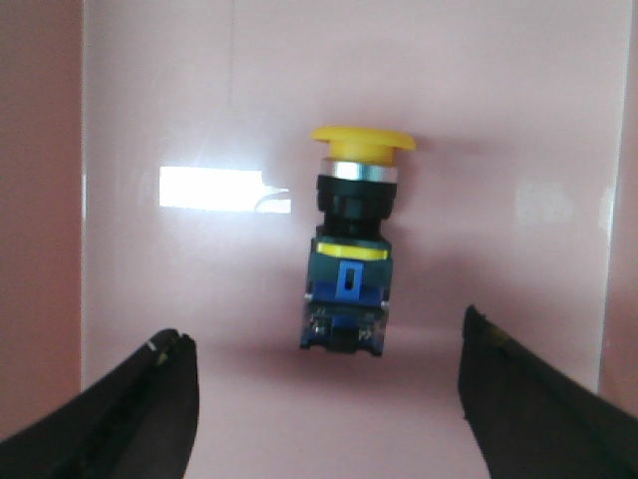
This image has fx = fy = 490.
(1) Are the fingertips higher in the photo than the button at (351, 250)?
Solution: No.
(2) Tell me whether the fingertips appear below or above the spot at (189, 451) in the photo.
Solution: Above.
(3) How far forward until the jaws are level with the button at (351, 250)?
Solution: About 5.1 cm.
